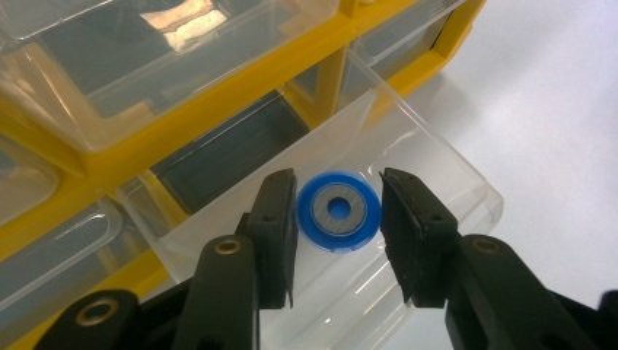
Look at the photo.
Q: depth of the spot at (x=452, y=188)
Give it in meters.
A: That's 0.241 m.
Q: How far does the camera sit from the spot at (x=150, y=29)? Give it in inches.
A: Around 3.8 in.
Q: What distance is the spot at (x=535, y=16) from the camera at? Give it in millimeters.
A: It's about 320 mm away.
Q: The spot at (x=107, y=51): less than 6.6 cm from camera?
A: nope
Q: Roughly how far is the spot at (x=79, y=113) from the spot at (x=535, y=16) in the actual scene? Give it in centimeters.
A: 40.2 cm or so.
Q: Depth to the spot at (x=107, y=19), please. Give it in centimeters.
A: The depth is 8.8 cm.
